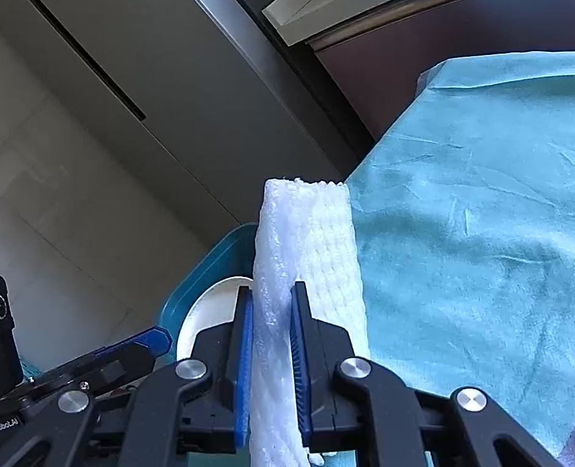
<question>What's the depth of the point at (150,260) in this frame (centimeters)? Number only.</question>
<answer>148.9</answer>
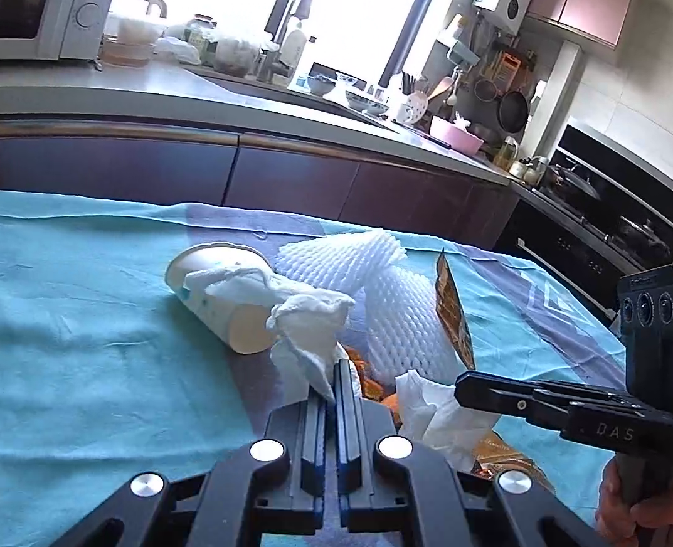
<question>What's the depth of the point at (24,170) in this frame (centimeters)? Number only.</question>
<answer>41.3</answer>
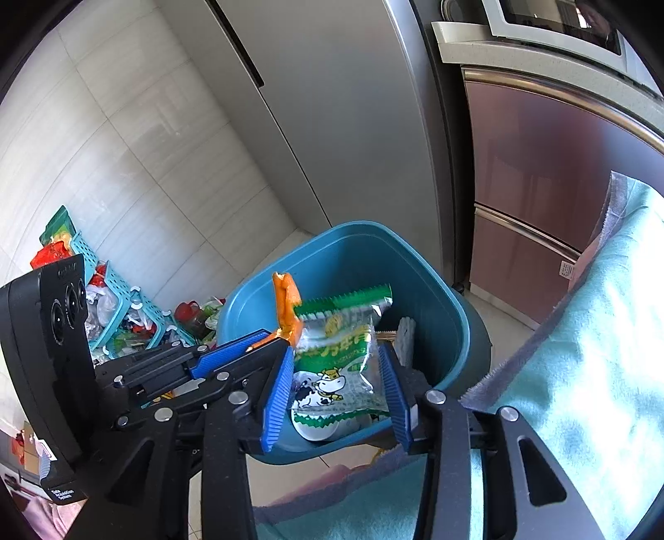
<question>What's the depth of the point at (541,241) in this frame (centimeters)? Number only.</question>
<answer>41.7</answer>
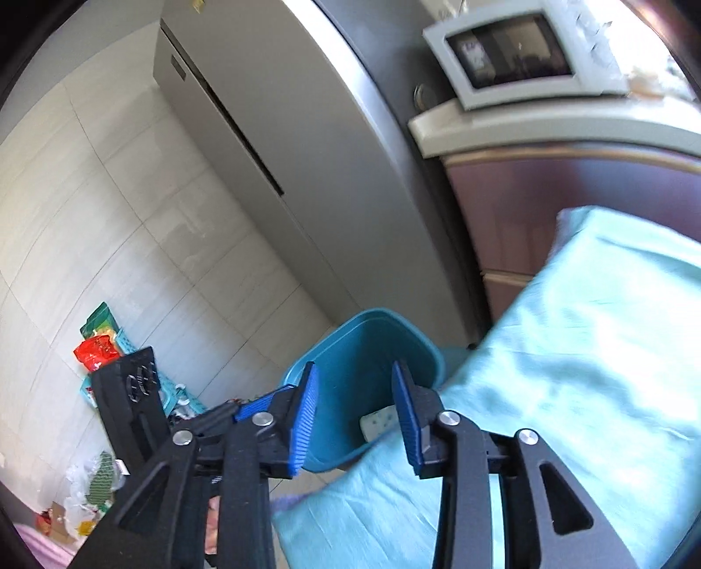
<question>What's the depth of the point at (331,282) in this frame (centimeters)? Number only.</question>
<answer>113.9</answer>
